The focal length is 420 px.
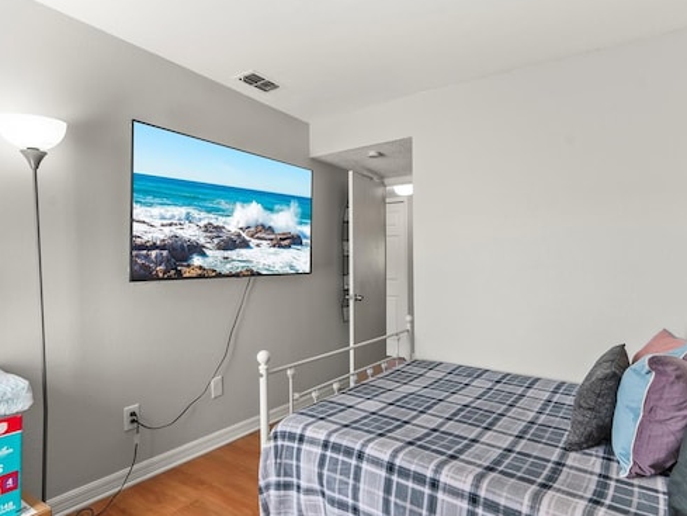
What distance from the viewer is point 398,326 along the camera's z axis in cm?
497

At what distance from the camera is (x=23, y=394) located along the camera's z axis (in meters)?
1.59

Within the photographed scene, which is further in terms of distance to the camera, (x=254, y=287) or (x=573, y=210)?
(x=254, y=287)

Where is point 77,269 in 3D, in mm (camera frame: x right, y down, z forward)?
(-1324, 56, 2131)

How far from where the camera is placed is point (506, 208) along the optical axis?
258 cm

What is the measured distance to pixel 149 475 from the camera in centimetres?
241

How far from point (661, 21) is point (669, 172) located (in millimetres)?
736

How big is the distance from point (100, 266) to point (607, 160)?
2.79 metres

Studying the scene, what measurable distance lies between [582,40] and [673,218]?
3.46 feet

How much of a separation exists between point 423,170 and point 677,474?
7.18 feet

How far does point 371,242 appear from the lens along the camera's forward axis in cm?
378

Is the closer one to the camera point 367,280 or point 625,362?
point 625,362

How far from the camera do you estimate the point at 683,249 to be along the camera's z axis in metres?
2.05

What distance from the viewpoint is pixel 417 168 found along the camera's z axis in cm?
293

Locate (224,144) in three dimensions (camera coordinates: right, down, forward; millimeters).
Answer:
(-796, -764, 2816)

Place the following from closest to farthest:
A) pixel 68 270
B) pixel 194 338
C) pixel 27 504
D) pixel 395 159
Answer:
pixel 27 504 < pixel 68 270 < pixel 194 338 < pixel 395 159

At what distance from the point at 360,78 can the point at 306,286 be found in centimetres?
166

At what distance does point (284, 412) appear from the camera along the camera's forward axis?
3156 mm

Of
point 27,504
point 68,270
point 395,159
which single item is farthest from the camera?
point 395,159

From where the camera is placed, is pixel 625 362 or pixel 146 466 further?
pixel 146 466

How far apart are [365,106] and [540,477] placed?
2.65 meters

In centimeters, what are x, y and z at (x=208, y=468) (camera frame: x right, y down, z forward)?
(-80, 125, 251)

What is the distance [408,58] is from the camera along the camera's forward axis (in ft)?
7.92
